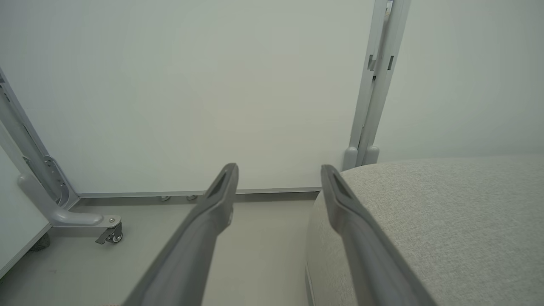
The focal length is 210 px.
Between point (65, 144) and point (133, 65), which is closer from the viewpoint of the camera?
point (133, 65)

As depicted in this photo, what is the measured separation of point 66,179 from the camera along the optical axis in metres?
0.68

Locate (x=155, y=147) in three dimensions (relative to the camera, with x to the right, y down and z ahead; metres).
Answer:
(-0.353, -0.017, 0.629)

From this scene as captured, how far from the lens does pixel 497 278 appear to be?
0.602ft

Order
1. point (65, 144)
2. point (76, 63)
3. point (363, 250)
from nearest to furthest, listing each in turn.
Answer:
point (363, 250), point (76, 63), point (65, 144)

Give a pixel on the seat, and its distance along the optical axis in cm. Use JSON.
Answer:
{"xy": [446, 221], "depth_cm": 24.6}

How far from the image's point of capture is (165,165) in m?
0.66

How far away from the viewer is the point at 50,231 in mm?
653

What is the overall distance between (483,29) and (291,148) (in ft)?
1.90

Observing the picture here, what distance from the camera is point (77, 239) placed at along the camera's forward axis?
64.3 centimetres

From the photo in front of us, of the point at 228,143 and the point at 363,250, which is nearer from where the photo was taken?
the point at 363,250

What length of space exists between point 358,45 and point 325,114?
190 mm

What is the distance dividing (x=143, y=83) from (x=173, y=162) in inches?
9.66

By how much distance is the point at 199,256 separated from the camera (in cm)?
6.6

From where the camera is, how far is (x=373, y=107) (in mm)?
590

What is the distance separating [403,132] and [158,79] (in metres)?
0.71

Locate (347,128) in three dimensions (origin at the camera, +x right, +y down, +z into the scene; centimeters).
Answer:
(22.4, -7.1, 61.9)

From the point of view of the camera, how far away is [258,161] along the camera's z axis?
665 mm
